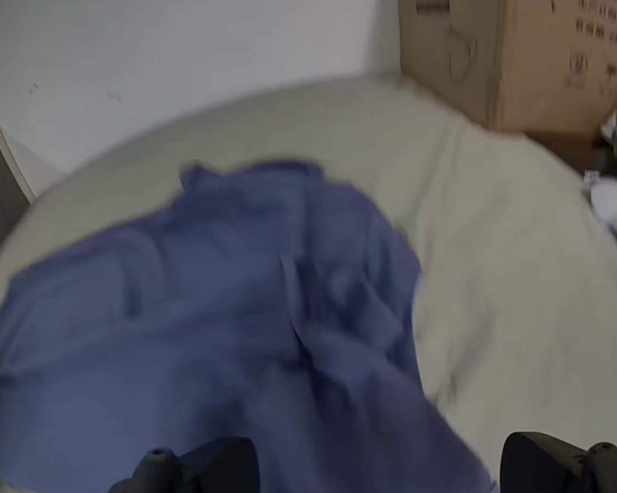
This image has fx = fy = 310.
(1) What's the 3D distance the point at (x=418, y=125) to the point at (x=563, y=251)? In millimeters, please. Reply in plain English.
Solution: Somewhere around 297 millimetres.
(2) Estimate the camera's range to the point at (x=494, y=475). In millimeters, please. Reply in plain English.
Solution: Maybe 101 millimetres.
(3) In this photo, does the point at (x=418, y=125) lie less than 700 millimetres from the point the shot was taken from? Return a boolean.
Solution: True
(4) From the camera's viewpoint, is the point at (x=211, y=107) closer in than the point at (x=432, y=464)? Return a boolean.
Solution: False
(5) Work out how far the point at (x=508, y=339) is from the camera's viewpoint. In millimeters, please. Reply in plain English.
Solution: Its depth is about 154 millimetres.
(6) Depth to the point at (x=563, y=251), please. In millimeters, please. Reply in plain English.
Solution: It's about 195 millimetres away.
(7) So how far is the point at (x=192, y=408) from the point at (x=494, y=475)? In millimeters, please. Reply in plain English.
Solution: About 206 millimetres apart.
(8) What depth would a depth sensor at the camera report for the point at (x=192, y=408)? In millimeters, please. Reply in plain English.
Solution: Depth: 202 millimetres.
